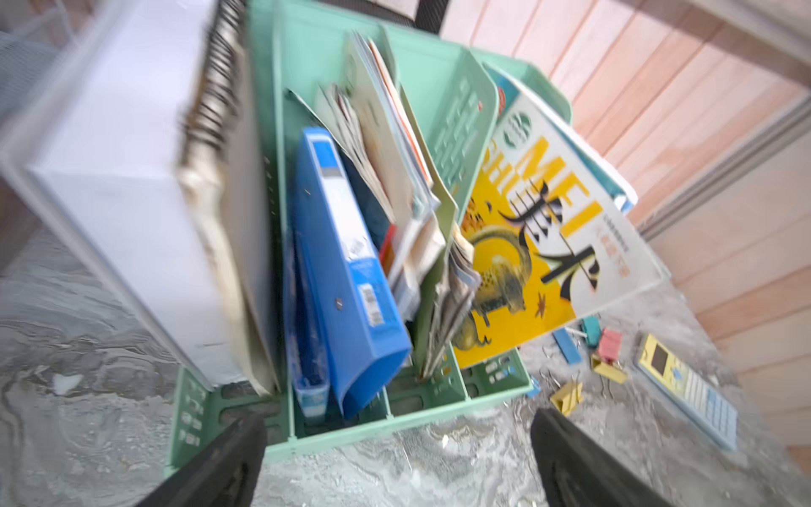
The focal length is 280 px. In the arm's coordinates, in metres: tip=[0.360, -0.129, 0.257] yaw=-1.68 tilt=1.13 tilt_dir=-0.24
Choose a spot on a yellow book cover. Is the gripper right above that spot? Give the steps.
Yellow book cover: at (561, 257)
Where the gripper would land: (332, 466)
Offset right in the picture: about 0.163 m
Offset up in the picture: about 0.132 m
Picture right, in the arm's axes = (cos(yaw), sin(yaw)) = (cos(-1.68), sin(-1.68)) = (-0.109, -0.994)
Picture up, in the arm's axes = (-sin(yaw), cos(yaw)) = (0.994, -0.109)
Move = offset right * picture right + offset up * picture up = 0.163 * (-0.109, -0.994) + 0.132 * (0.994, -0.109) = (0.113, -0.176) m
Target = tip + move = (0.360, -0.129) + (0.113, -0.176) = (0.473, -0.305) m
Length of the move = sqrt(0.113^2 + (-0.176)^2) = 0.209 m
Lined up (within 0.02 m)? 0.209 >= 0.02, so no
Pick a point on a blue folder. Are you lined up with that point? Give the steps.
Blue folder: at (364, 330)
Where the gripper would land: (332, 466)
Offset right in the picture: about -0.009 m (measured in the arm's xy plane; from this camera angle, the point appears right of the landing spot)
Offset up in the picture: about 0.038 m
Picture right, in the arm's axes = (cos(yaw), sin(yaw)) = (cos(-1.68), sin(-1.68)) = (-0.109, -0.994)
Picture up, in the arm's axes = (-sin(yaw), cos(yaw)) = (0.994, -0.109)
Move = offset right * picture right + offset up * picture up = -0.009 * (-0.109, -0.994) + 0.038 * (0.994, -0.109) = (0.039, 0.005) m
Target = tip + move = (0.360, -0.129) + (0.039, 0.005) = (0.399, -0.124) m
Length of the move = sqrt(0.039^2 + 0.005^2) = 0.039 m
Lined up (within 0.02 m)? 0.039 >= 0.02, so no
